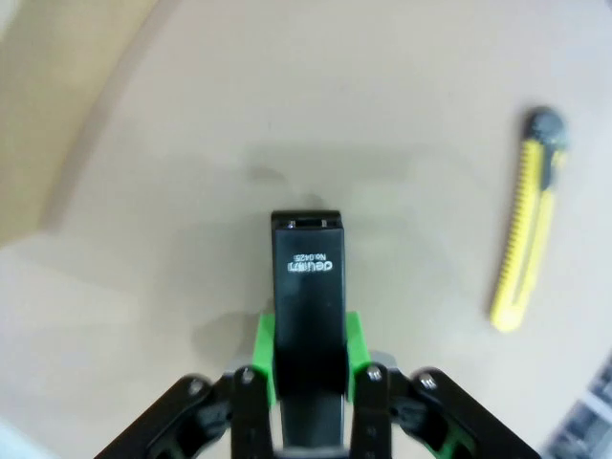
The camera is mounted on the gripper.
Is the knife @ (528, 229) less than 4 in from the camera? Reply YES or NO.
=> NO
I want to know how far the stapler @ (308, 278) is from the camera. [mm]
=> Maybe 126 mm.
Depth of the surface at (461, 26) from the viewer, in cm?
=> The camera is 16 cm from the surface at (461, 26).
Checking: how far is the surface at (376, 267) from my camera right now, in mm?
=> Its depth is about 189 mm.
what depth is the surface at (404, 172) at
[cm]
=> 18 cm, roughly.
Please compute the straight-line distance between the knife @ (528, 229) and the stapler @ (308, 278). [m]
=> About 0.15 m apart.
